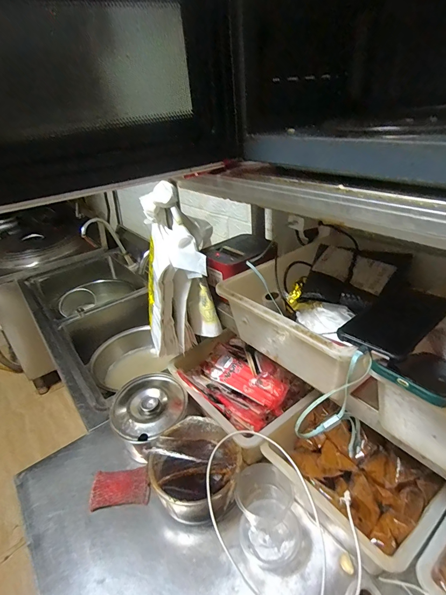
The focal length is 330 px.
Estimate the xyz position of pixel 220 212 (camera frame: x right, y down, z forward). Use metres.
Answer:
(-0.008, -0.291, 1.119)

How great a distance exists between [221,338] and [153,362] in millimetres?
560

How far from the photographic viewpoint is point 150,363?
1.374 metres

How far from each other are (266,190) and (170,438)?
532 mm

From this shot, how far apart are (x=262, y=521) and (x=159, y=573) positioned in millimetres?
194

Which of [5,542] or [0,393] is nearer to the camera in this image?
[5,542]

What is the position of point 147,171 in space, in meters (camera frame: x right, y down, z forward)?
(-0.102, -0.169, 0.440)

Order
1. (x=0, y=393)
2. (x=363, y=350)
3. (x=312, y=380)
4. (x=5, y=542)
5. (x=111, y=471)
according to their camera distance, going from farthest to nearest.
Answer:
(x=0, y=393)
(x=5, y=542)
(x=111, y=471)
(x=312, y=380)
(x=363, y=350)

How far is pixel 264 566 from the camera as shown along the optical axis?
560 millimetres

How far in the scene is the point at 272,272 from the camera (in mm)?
627

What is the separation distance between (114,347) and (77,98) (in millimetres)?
996

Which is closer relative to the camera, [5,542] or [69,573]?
[69,573]

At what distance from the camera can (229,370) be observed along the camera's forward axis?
80.6cm

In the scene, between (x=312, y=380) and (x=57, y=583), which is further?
(x=57, y=583)

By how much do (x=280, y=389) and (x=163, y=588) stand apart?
40.0 cm

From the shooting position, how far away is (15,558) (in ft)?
4.200

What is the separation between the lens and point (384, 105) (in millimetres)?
583

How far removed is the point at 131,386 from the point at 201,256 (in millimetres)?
386

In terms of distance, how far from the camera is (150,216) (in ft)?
2.369

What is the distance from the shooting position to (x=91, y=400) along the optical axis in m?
0.939

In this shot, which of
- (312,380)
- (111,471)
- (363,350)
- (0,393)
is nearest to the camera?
(363,350)

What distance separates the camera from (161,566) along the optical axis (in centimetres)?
57.1

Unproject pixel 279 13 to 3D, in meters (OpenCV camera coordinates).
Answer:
(0.074, -0.375, 0.433)
